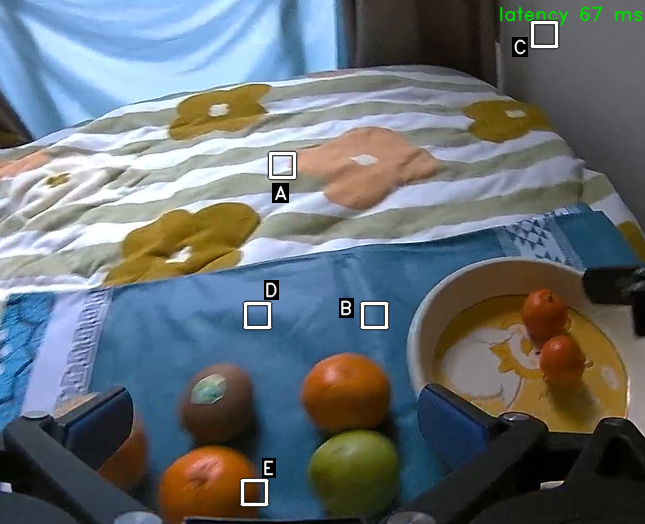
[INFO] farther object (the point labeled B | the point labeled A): point labeled A
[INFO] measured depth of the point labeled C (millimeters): 1126
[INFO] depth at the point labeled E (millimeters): 251
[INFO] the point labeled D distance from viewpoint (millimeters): 401
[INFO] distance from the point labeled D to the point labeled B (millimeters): 102
